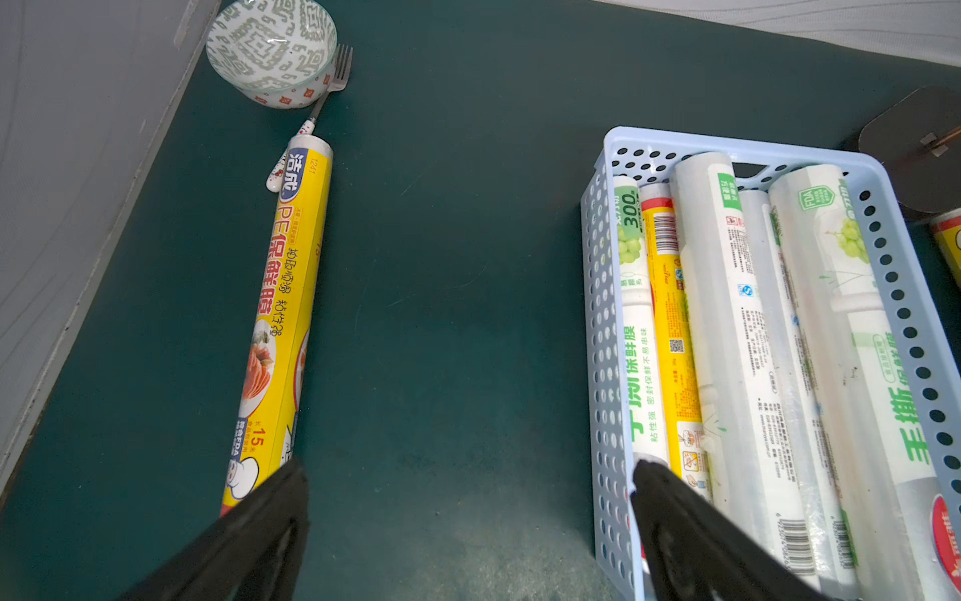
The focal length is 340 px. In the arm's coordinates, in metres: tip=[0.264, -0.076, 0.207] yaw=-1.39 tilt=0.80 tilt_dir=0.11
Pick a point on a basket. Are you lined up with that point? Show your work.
Basket: at (642, 153)
Spot straight below the gripper: (459, 437)
Gap right in the picture ≈ 0.159 m
Gap up in the picture ≈ 0.223 m
Picture right, in the arm's axes = (cos(yaw), sin(yaw)) = (cos(-1.39), sin(-1.39)) = (0.180, -0.984)
Picture up, in the arm's axes = (-sin(yaw), cos(yaw)) = (0.984, 0.180)
Move = gap right * picture right + gap up * picture up = 0.159 * (0.180, -0.984) + 0.223 * (0.984, 0.180) = (0.248, -0.116) m
Target = tip + move = (0.264, -0.076) + (0.248, -0.116) = (0.512, -0.192) m
Length of the move = sqrt(0.248^2 + (-0.116)^2) = 0.274 m
Lined up (within 0.02 m)? 0.274 >= 0.02, so no
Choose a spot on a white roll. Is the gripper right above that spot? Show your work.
White roll: at (802, 414)
Spot straight below the gripper: (459, 437)
Gap right in the picture ≈ 0.266 m
Gap up in the picture ≈ 0.015 m
Picture right, in the arm's axes = (cos(yaw), sin(yaw)) = (cos(-1.39), sin(-1.39)) = (0.180, -0.984)
Picture up, in the arm's axes = (-sin(yaw), cos(yaw)) = (0.984, 0.180)
Move = gap right * picture right + gap up * picture up = 0.266 * (0.180, -0.984) + 0.015 * (0.984, 0.180) = (0.063, -0.259) m
Target = tip + move = (0.264, -0.076) + (0.063, -0.259) = (0.327, -0.335) m
Length of the move = sqrt(0.063^2 + (-0.259)^2) = 0.267 m
Lined up (within 0.02 m)? 0.267 >= 0.02, so no
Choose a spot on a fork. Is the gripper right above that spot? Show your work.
Fork: at (308, 128)
Spot straight below the gripper: (459, 437)
Gap right in the picture ≈ -0.160 m
Gap up in the picture ≈ 0.278 m
Picture right, in the arm's axes = (cos(yaw), sin(yaw)) = (cos(-1.39), sin(-1.39)) = (0.180, -0.984)
Picture up, in the arm's axes = (-sin(yaw), cos(yaw)) = (0.984, 0.180)
Move = gap right * picture right + gap up * picture up = -0.160 * (0.180, -0.984) + 0.278 * (0.984, 0.180) = (0.245, 0.207) m
Target = tip + move = (0.264, -0.076) + (0.245, 0.207) = (0.509, 0.131) m
Length of the move = sqrt(0.245^2 + 0.207^2) = 0.321 m
Lined up (within 0.02 m)? 0.321 >= 0.02, so no
